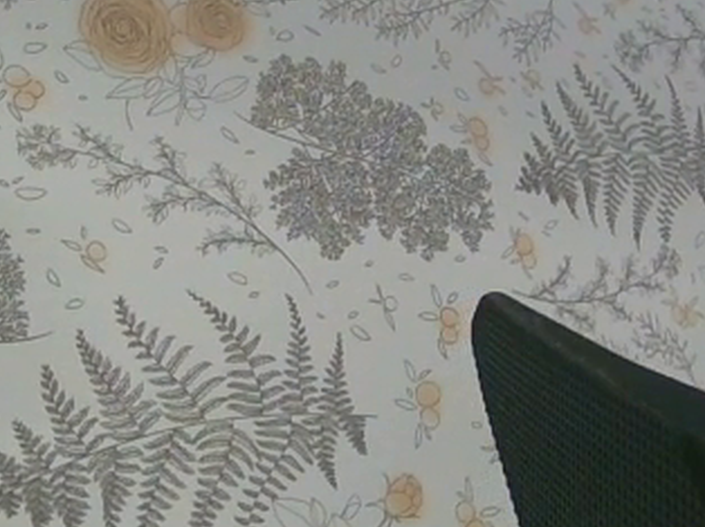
[request] Depth order question: does the spot at 508,346 come after the spot at 571,276 going away from the camera?
[reply] No
[request] Depth check: which is nearer the camera, the spot at 432,288 or the spot at 683,375?
[reply] The spot at 432,288
[request] Please determine whether the spot at 490,339 is closer to the camera than the spot at 679,364.
[reply] Yes
[request] Camera distance of the spot at 692,122 in millimetres?
[reply] 525 millimeters
[request] Now find how far the spot at 490,339 is from the spot at 683,375. Report lengths in millimetres.
[reply] 364 millimeters
